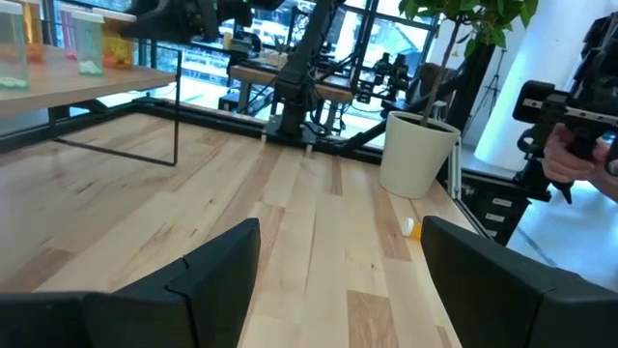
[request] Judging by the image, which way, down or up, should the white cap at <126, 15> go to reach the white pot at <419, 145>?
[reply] down
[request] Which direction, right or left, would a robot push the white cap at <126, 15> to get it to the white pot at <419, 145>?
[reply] right
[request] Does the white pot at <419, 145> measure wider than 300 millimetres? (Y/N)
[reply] N
